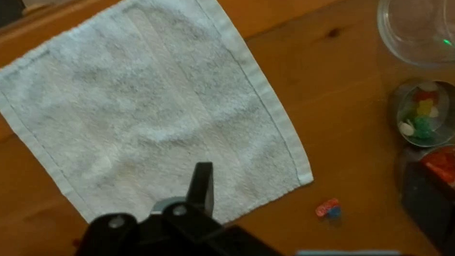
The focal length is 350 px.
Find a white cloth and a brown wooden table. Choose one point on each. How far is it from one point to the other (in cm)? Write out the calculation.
White cloth: at (139, 98), depth: about 33.3 cm
Brown wooden table: at (318, 74), depth: about 33.4 cm
Difference in the image plane: about 17.0 cm
Depth difference = 33.4 - 33.3 = 0.1 cm
Distance = sqrt(difference in the image plane^2 + depth difference^2) = sqrt(17.0^2 + 0.1^2) = 17.0 cm
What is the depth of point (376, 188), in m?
0.36
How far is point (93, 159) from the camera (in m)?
0.35
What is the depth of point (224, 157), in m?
0.35
